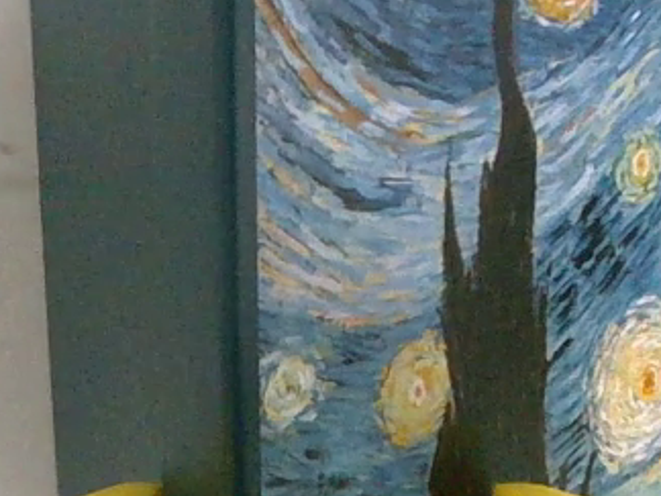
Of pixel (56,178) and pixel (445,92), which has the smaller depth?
pixel (445,92)

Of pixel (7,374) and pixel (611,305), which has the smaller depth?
pixel (611,305)

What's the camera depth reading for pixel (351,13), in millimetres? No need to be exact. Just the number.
70

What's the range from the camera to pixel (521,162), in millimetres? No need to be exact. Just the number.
85

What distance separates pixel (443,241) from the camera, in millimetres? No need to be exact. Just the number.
80

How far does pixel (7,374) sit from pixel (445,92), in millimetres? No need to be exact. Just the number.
93

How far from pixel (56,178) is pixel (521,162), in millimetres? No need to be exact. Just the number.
69

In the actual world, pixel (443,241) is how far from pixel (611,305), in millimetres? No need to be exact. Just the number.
30

